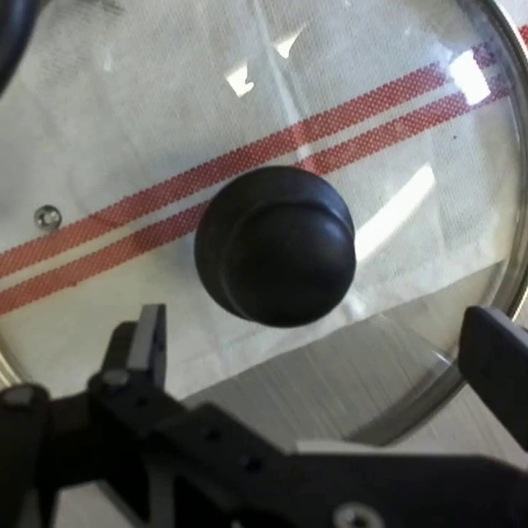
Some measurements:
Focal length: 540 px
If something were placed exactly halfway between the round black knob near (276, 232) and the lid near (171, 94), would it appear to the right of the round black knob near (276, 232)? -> no
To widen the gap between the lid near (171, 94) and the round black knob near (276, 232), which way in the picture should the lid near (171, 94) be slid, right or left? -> left
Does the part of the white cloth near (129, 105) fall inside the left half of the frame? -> yes
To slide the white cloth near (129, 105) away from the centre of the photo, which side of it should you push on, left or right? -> right
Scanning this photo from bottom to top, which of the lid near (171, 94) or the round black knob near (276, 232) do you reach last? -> the lid
